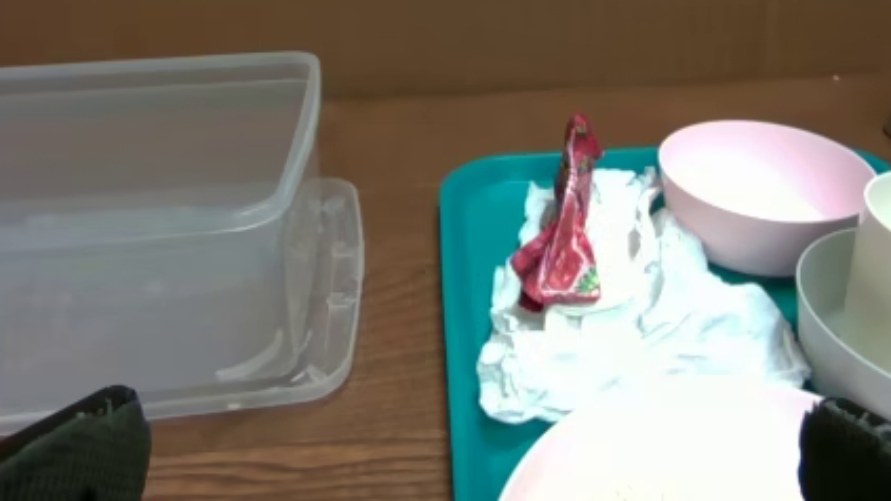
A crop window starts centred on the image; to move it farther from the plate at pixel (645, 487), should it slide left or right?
left
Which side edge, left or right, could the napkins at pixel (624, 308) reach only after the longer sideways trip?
left
